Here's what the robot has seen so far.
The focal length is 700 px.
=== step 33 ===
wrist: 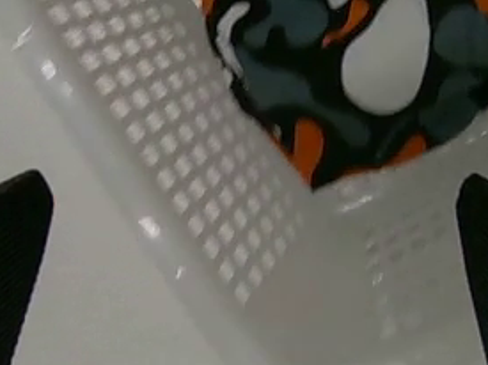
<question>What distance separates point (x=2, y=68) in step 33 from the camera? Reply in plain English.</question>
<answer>351 millimetres from the camera.</answer>
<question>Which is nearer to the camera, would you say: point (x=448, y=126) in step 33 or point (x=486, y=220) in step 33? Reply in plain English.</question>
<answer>Point (x=486, y=220) in step 33 sits closer.</answer>
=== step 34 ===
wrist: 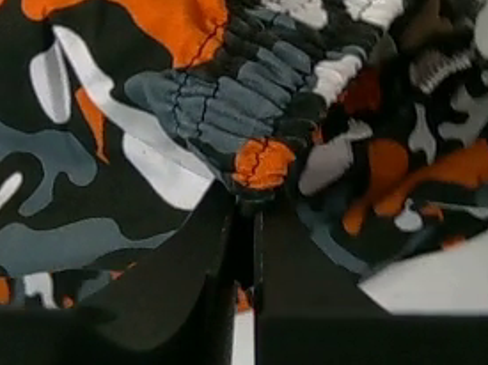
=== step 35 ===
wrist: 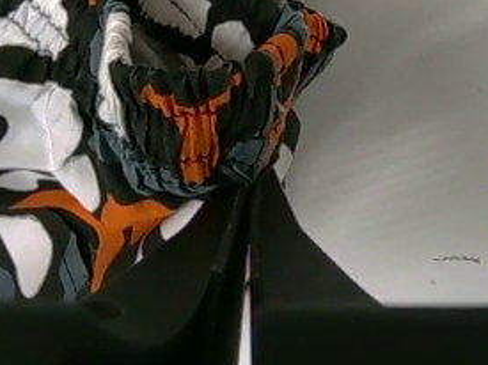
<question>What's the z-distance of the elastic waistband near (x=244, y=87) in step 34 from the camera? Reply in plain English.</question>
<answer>The camera is 139 millimetres from the elastic waistband near (x=244, y=87) in step 34.</answer>
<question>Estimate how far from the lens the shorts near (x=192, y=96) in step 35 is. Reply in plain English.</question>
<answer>The camera is 119 millimetres from the shorts near (x=192, y=96) in step 35.</answer>
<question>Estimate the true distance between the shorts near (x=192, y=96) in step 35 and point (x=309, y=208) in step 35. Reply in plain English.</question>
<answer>Roughly 127 millimetres in a straight line.</answer>
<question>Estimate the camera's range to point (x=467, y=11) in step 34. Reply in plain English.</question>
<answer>Depth: 232 millimetres.</answer>
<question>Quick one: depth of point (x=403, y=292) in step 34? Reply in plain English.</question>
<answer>That's 350 millimetres.</answer>
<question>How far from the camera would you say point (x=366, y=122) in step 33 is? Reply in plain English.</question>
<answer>I'd say 260 millimetres.</answer>
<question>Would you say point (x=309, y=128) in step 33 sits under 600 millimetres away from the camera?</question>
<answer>yep</answer>
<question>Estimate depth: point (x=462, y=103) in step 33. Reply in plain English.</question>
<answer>That's 259 millimetres.</answer>
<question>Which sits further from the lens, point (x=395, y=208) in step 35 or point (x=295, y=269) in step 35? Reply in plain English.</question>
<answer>Point (x=395, y=208) in step 35 is the farther one.</answer>
